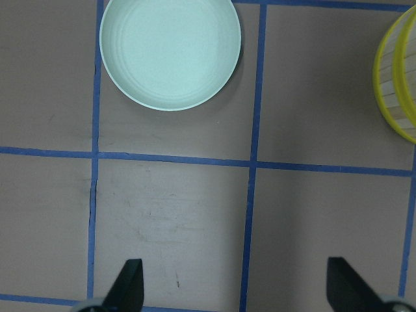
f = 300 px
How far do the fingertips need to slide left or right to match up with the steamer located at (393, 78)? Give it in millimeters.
Right: 225 mm.
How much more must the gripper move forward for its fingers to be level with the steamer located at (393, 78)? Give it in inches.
9.5 in.
